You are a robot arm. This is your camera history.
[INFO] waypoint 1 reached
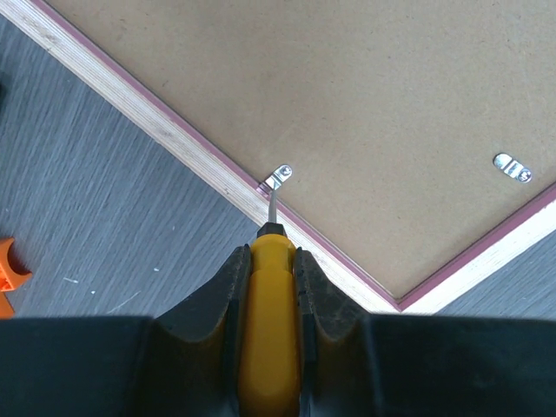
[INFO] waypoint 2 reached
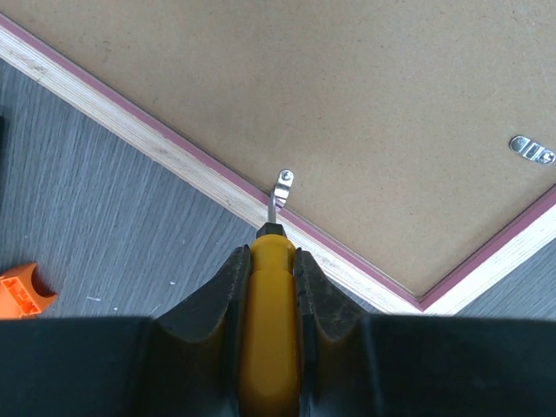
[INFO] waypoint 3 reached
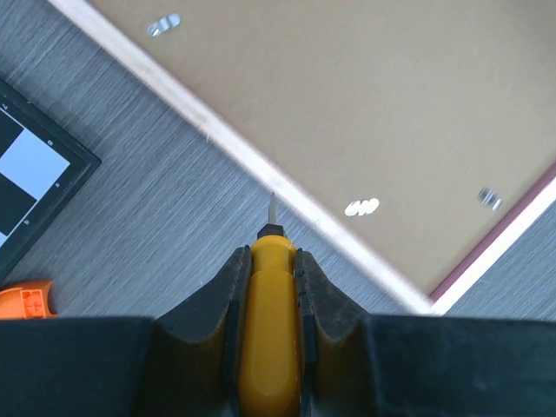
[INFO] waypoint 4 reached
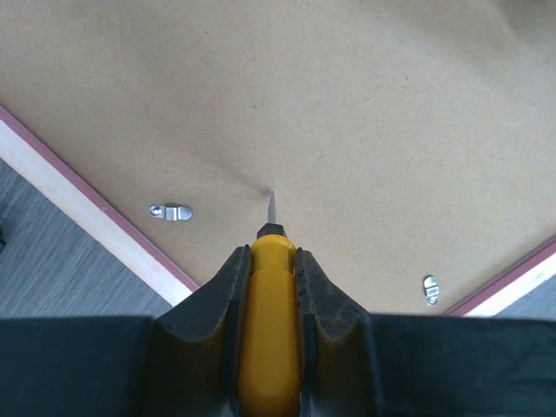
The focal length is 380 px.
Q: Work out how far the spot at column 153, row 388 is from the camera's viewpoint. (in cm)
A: Depth: 3.7 cm.
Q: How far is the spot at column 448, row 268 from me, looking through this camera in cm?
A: It's 24.0 cm away.
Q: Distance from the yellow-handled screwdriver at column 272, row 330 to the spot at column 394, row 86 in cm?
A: That's roughly 15.5 cm.
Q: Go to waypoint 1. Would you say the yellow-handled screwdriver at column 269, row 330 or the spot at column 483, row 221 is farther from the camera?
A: I think the spot at column 483, row 221.
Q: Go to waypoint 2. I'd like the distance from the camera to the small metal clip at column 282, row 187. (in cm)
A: Maybe 20.9 cm.
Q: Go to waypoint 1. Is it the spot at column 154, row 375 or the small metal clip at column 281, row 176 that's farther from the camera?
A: The small metal clip at column 281, row 176 lies farther out.
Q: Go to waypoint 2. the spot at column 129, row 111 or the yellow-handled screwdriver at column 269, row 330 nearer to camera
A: I'd say the yellow-handled screwdriver at column 269, row 330.
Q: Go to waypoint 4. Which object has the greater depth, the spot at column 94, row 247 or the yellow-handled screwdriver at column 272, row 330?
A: I think the spot at column 94, row 247.
